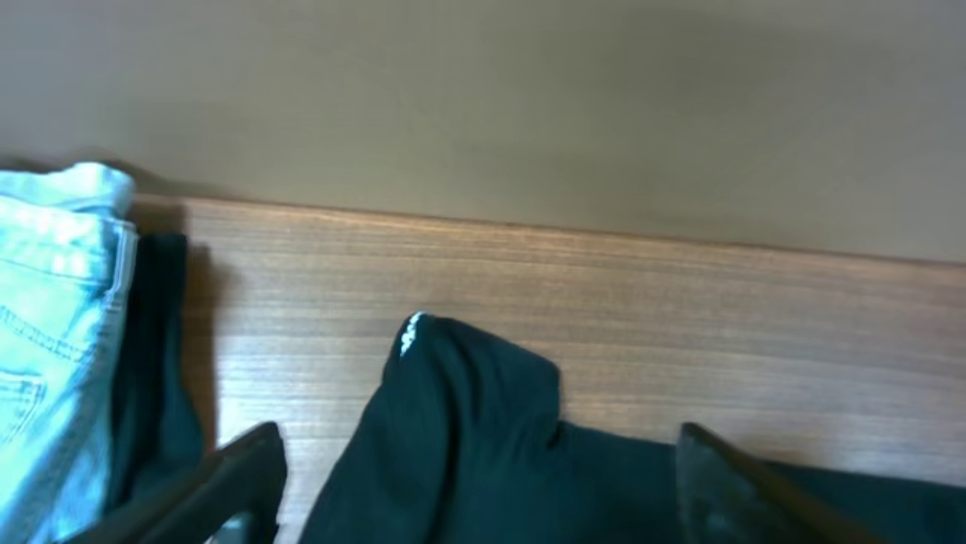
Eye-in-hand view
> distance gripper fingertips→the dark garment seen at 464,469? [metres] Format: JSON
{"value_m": 0.268}
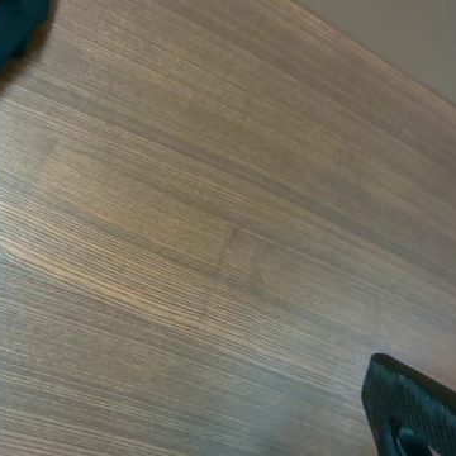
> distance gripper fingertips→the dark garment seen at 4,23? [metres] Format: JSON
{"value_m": 0.308}
